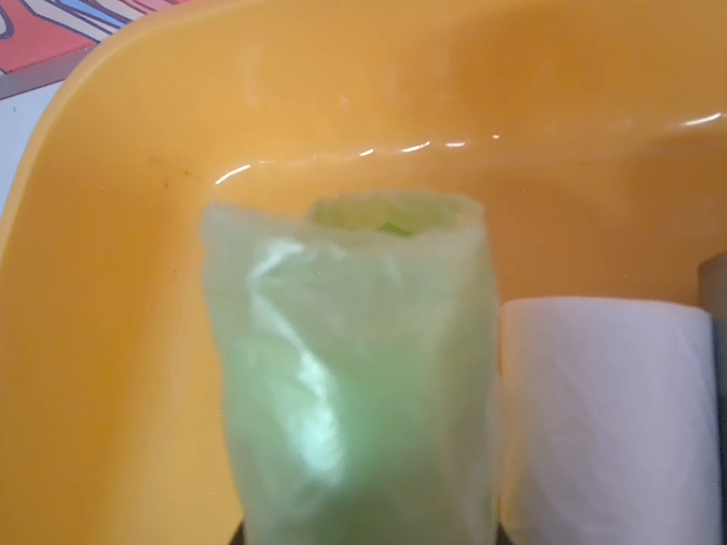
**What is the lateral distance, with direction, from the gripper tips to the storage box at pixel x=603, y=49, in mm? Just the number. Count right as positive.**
+64

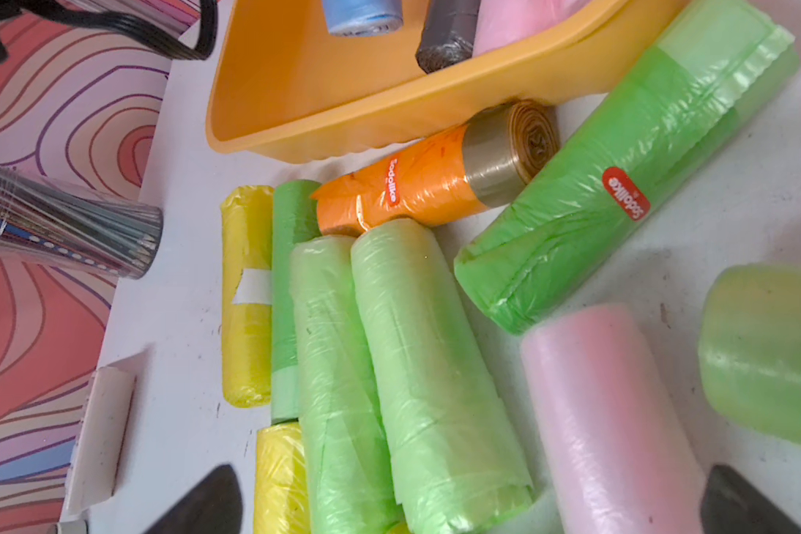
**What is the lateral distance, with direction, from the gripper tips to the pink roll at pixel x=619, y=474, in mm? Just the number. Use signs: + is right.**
+47

